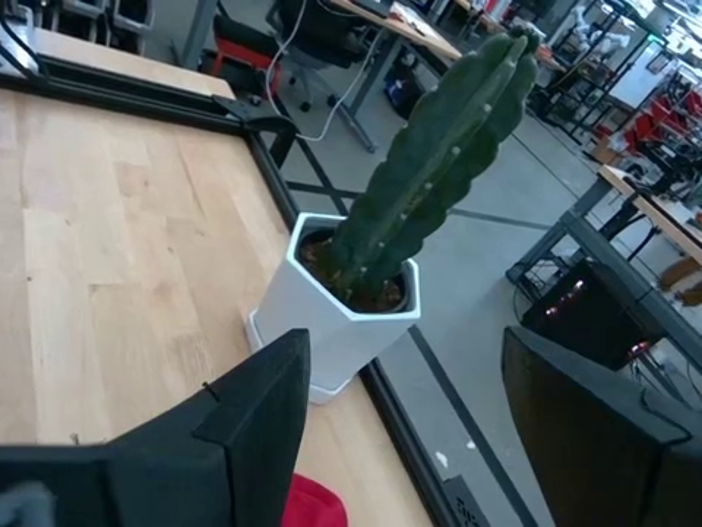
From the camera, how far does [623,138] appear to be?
4.758 meters

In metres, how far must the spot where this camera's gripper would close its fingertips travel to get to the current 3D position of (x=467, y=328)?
2.304

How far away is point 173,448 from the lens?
57 millimetres

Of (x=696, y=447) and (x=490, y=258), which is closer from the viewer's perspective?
(x=696, y=447)

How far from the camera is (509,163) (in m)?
4.793

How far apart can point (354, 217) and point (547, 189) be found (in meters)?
4.847

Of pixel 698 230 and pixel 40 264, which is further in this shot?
pixel 698 230

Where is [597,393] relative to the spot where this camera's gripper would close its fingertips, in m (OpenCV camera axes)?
(0.025, 0.000, -0.039)

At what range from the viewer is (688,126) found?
431.9cm

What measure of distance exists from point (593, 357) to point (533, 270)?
31.84 inches

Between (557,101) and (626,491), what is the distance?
589.0cm

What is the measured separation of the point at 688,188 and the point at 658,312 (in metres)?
0.853

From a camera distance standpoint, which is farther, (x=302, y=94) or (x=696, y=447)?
(x=302, y=94)

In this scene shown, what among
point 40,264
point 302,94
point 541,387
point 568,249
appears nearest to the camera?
point 541,387

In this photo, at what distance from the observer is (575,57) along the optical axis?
4.884 meters

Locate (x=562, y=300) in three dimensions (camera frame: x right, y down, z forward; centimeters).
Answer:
(109.2, 19.2, 241.4)

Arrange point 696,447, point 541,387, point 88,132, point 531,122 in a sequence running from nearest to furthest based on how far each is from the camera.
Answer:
point 696,447 → point 541,387 → point 88,132 → point 531,122

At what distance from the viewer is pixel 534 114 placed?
555.3cm

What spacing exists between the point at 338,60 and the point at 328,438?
10.380 feet

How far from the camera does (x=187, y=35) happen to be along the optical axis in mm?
2886

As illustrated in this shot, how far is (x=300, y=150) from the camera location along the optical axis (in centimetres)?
286.6

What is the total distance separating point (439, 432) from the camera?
68.63 inches

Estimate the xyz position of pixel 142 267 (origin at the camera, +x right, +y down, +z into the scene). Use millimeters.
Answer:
(-212, 4, 485)

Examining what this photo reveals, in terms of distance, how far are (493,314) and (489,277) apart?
34.1 centimetres

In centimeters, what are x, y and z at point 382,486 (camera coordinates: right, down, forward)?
(3.0, 20.9, 44.0)

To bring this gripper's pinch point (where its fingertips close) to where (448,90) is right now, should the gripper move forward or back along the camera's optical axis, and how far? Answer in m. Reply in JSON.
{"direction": "forward", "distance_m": 0.221}

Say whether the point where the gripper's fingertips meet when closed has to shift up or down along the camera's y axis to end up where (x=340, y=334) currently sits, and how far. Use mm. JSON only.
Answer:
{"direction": "down", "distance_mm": 39}
